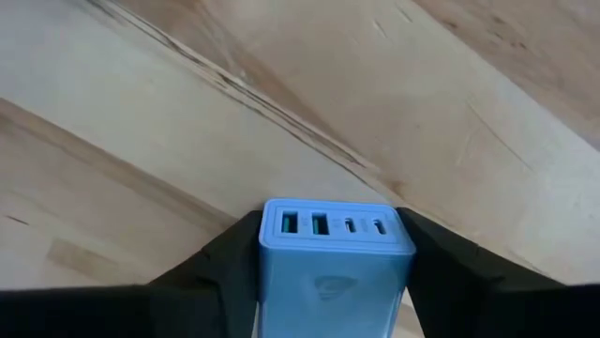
(1) Estimate how far from the lens the spot at (90,211) is. In inches, please.
Solution: 4.2
(2) Measure the straight-line distance from the spot at (435,88) to the spot at (580,43). In inches, please.
Solution: 1.6
(3) Is distance camera to the spot at (435,88) smaller than 2 inches?
Solution: no
(4) Pick the nearer of the spot at (210,267) and the spot at (580,43).
Solution: spot at (210,267)
(5) How far does the spot at (133,281) lie from the point of view of this shot? In inches, please.
Solution: 4.7
(6) I'd like the distance from the camera to the spot at (25,214). In inches, please.
Solution: 4.2
